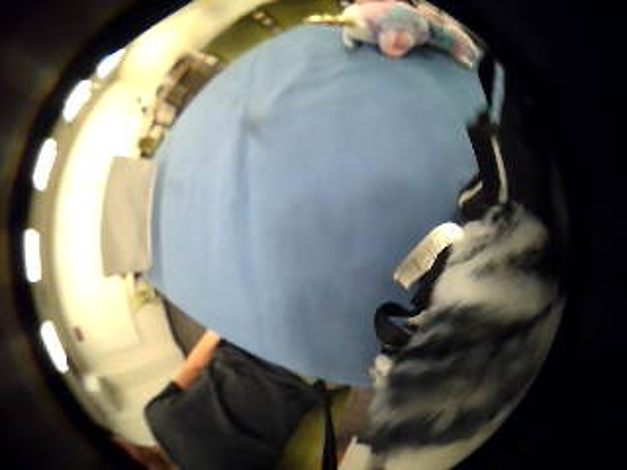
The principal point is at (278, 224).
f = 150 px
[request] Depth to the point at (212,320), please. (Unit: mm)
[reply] ~172 millimeters
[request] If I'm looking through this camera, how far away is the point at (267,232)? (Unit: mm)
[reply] ~132 millimeters
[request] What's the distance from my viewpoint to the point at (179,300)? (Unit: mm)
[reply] ~224 millimeters
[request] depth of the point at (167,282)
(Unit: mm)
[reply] ~255 millimeters
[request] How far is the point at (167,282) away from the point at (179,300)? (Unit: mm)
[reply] ~61 millimeters
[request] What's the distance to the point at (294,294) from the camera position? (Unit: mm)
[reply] ~115 millimeters
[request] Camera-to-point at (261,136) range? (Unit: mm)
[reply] ~140 millimeters
